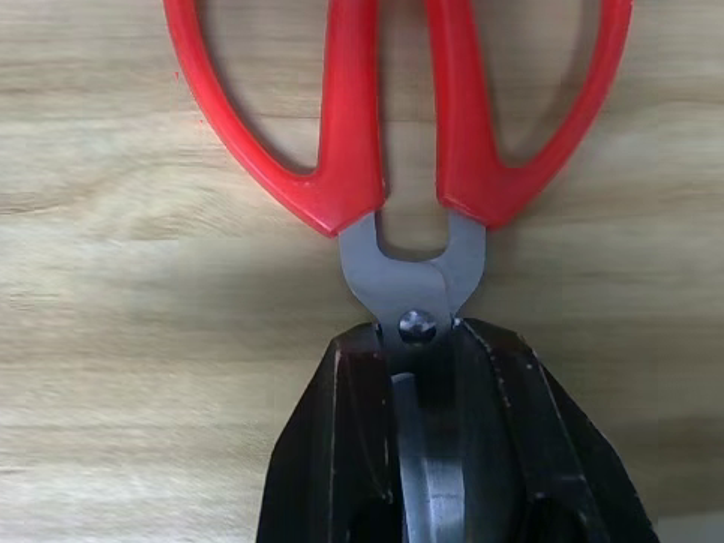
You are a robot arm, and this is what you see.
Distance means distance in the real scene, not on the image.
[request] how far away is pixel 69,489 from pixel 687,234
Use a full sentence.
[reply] The distance from pixel 687,234 to pixel 69,489 is 0.125 meters.
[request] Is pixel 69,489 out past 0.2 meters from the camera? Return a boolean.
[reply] False
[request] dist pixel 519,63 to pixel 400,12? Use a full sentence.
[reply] The estimated distance from pixel 400,12 to pixel 519,63 is 0.025 meters.
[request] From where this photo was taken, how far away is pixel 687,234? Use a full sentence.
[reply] The z-distance from the camera to pixel 687,234 is 0.115 meters.
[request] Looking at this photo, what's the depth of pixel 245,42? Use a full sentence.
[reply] The picture puts pixel 245,42 at a depth of 0.113 meters.
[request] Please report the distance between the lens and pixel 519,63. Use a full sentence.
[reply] Measured from the camera, pixel 519,63 is 0.116 meters away.
